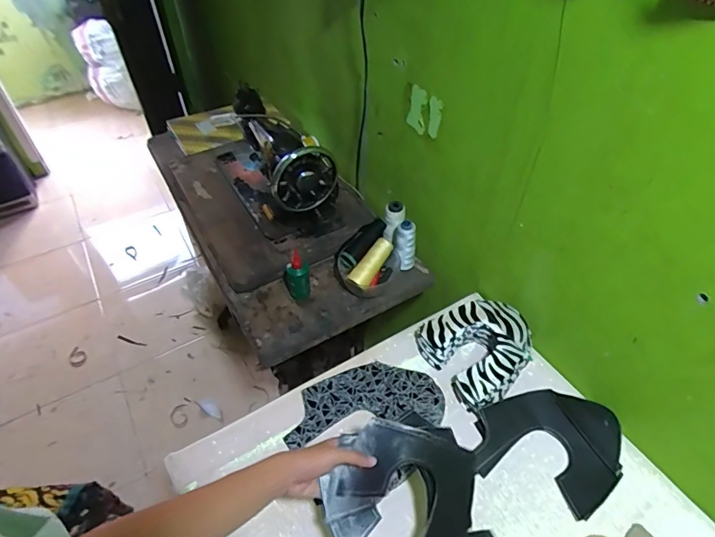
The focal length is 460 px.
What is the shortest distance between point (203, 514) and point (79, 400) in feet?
4.357

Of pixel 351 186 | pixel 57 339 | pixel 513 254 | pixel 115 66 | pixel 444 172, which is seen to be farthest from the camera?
pixel 115 66

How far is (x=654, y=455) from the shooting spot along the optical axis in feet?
2.191

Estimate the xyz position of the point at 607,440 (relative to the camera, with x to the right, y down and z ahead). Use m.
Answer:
(0.377, 0.259, 0.693)

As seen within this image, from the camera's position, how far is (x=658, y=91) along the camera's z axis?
46.9 cm

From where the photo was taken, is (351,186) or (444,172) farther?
(351,186)

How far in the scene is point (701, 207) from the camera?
1.564 feet

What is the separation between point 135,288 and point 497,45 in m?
1.685

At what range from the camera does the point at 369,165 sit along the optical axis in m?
1.076

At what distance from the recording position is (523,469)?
677 mm

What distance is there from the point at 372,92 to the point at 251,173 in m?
0.372

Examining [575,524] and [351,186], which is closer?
[575,524]

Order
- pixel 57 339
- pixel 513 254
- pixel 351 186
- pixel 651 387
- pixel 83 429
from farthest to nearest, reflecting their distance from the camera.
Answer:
pixel 57 339 > pixel 83 429 > pixel 351 186 > pixel 513 254 > pixel 651 387

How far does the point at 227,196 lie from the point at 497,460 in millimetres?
810

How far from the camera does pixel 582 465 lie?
0.677 metres

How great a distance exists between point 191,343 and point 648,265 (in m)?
1.512

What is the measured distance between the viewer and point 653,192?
0.511 m

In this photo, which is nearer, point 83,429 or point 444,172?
point 444,172

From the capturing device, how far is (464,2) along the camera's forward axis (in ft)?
2.108

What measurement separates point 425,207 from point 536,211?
0.319 metres

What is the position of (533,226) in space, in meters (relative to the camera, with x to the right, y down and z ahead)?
(0.276, -0.066, 0.713)

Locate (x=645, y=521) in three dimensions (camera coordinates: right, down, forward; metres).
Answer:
(0.391, 0.343, 0.626)

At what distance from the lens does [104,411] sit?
148.4 cm
